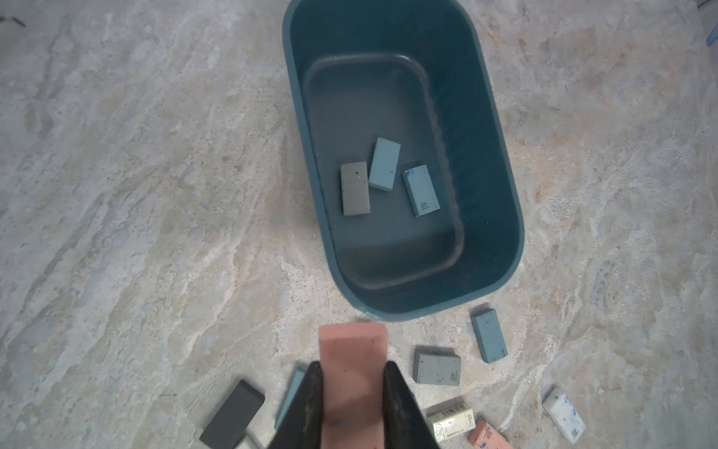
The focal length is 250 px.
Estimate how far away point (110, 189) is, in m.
0.200
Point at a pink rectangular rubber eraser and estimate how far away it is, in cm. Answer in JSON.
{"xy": [350, 350], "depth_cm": 8.8}
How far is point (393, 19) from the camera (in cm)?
22.6
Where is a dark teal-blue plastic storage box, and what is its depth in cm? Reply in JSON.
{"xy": [485, 155], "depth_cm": 22.1}
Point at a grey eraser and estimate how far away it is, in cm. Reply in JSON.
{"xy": [436, 365], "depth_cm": 23.4}
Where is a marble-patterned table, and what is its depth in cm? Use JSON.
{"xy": [155, 193], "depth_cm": 20.6}
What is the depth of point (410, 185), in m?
0.243
